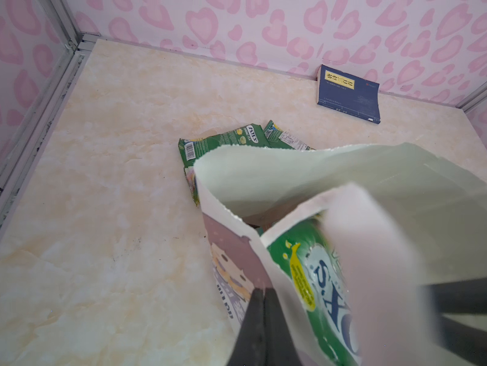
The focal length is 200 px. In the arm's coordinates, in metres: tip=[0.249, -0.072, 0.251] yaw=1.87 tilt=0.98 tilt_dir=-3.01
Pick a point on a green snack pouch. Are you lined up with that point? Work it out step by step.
Green snack pouch: at (248, 135)
Spot straight below the gripper: (220, 302)
Offset right in the image ~ 0.028 m
Offset up in the image ~ 0.266 m
Image right, in the arm's axes = (cos(yaw), sin(yaw)) = (cos(1.87), sin(1.87)) = (-0.295, 0.956)
Image up, in the arm's axes = (-sin(yaw), cos(yaw)) = (-0.956, -0.295)
Move = offset right * image right + offset up * image up = 0.028 * (-0.295, 0.956) + 0.266 * (-0.956, -0.295) = (-0.263, -0.052) m
Target = tip + move = (0.249, -0.072) + (-0.263, -0.052) = (-0.014, -0.124) m
Distance to move = sqrt((-0.263)**2 + (-0.052)**2) = 0.268 m
Lined up (within 0.02 m)? 0.268 >= 0.02, so no
